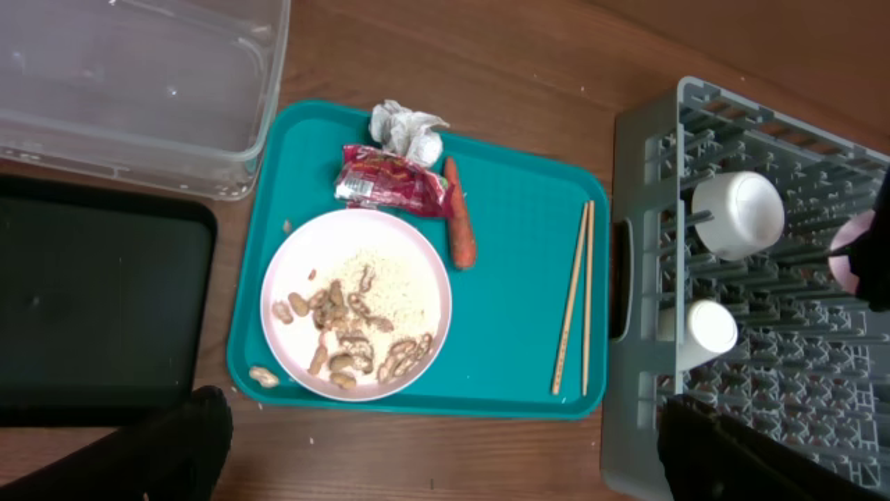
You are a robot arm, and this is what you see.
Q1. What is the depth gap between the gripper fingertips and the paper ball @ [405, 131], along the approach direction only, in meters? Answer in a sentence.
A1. Ignoring sideways offset, the paper ball @ [405, 131] is ahead of the fingertips along the approach axis by 0.387 m.

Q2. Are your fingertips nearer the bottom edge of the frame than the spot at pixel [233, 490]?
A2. No.

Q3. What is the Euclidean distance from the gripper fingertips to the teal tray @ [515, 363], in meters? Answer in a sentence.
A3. The separation between the fingertips and the teal tray @ [515, 363] measures 0.433 m.

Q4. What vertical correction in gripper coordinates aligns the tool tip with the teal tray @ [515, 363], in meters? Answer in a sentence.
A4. The up/down move of the end effector in its own frame that lines it up with the teal tray @ [515, 363] is 0.267 m down.

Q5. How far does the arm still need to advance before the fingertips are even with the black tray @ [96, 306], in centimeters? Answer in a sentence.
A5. To be level with the black tray @ [96, 306], the gripper must still advance 25.1 cm.

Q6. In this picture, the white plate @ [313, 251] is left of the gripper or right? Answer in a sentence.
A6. The white plate @ [313, 251] is positioned to the gripper's left.

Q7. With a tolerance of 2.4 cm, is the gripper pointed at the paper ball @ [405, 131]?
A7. no

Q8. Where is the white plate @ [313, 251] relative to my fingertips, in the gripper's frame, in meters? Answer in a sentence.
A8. The hand-frame displacement from the fingertips to the white plate @ [313, 251] is 0.132 m left, 0.123 m down and 0.328 m forward.

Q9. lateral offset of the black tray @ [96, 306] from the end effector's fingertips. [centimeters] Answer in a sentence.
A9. To line the gripper up with the black tray @ [96, 306], it needs to move 30.1 cm left.

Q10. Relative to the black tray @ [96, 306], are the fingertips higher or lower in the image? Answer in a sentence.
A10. In the image, the fingertips appear lower than the black tray @ [96, 306].

